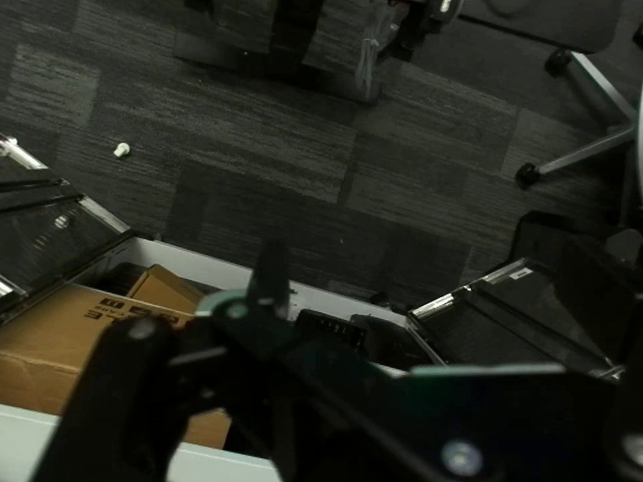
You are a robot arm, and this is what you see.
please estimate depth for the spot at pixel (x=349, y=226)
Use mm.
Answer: Relative to the camera, the spot at pixel (x=349, y=226) sits at a depth of 2099 mm.
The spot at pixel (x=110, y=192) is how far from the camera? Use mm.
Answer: The range from the camera to the spot at pixel (x=110, y=192) is 1955 mm.
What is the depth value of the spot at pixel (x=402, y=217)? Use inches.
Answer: The depth of the spot at pixel (x=402, y=217) is 83.8 in.
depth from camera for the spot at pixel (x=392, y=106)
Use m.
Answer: The spot at pixel (x=392, y=106) appears at a camera distance of 2.081 m.
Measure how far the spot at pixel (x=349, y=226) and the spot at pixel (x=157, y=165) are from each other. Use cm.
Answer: The spot at pixel (x=349, y=226) and the spot at pixel (x=157, y=165) sit about 80.3 cm from each other.
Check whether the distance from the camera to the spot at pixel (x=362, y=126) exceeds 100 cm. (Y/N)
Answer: Y
